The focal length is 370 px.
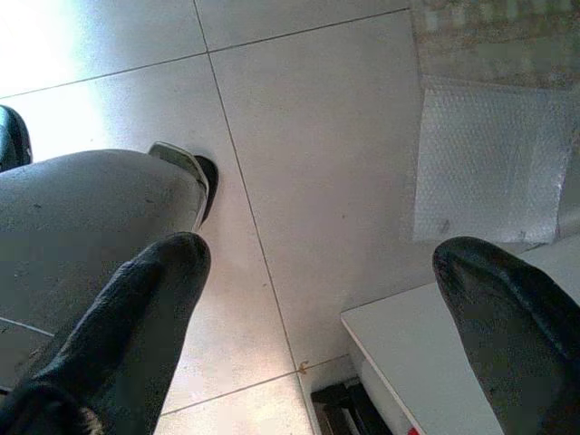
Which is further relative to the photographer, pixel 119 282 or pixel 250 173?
pixel 250 173

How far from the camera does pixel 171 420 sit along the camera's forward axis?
0.673 m

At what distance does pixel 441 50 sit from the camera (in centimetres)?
57.9

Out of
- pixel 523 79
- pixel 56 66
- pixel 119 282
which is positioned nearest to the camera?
pixel 119 282

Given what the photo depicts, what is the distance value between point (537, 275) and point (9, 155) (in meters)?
0.581

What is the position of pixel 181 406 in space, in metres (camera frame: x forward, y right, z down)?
(0.669, -0.200, 0.355)

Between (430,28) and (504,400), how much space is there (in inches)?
24.45

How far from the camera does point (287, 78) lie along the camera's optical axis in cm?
56.5

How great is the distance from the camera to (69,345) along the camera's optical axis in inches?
2.33

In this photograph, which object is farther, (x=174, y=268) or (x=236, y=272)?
(x=236, y=272)

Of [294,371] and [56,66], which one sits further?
[294,371]

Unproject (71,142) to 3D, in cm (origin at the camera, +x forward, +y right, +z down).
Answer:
(53.8, -32.4, -10.4)

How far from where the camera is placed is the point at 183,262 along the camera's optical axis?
0.283ft

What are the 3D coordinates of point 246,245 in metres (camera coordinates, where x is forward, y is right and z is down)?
(0.613, -0.075, 0.054)

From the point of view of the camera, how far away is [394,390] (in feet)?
1.462

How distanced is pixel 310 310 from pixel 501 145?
43.2cm

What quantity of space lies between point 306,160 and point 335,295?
24.6cm

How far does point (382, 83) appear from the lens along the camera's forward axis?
581 millimetres

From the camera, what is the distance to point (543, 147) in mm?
625

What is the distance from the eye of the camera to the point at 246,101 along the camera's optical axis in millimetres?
563

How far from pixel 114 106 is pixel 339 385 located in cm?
61.9

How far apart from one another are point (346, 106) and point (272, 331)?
0.408 meters

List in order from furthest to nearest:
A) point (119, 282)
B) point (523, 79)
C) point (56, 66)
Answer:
point (523, 79)
point (56, 66)
point (119, 282)
